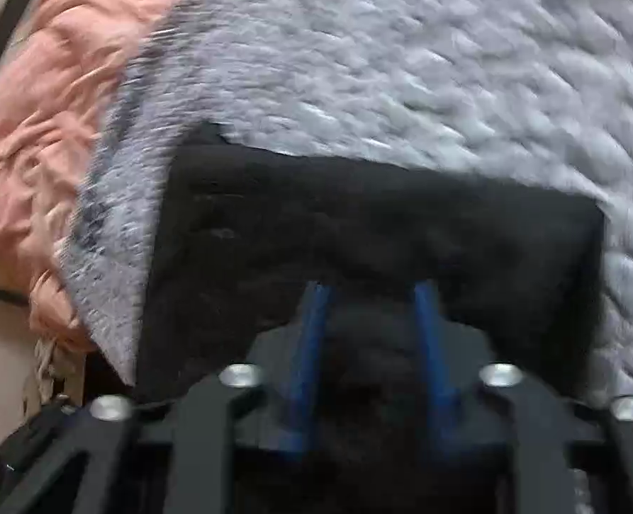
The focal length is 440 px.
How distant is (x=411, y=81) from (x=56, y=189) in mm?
819

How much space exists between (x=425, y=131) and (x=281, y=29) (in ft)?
0.82

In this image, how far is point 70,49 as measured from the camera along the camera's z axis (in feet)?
2.73

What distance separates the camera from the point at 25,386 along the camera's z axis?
45.80 inches

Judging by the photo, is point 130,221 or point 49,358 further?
point 49,358

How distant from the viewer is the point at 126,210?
69.9 centimetres

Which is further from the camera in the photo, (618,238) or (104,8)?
(104,8)

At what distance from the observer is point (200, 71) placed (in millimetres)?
567

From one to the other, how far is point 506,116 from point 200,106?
428 millimetres

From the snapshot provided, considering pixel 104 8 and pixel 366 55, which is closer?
pixel 366 55

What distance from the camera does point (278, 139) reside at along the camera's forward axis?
1.139ft

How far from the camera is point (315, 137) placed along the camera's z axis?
308mm

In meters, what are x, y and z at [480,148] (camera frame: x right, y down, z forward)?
(0.083, -0.054, 0.205)

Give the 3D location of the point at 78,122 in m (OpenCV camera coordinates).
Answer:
(-0.518, -0.262, 0.803)

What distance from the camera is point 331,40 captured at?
0.32m

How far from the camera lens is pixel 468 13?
21.7cm

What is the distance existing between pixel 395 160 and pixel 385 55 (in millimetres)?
79

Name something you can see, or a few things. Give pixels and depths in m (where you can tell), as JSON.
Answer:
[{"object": "pink duvet", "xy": [88, 44], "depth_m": 0.802}, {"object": "bed cover", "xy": [584, 10], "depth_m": 0.158}, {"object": "black pants", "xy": [371, 222]}]
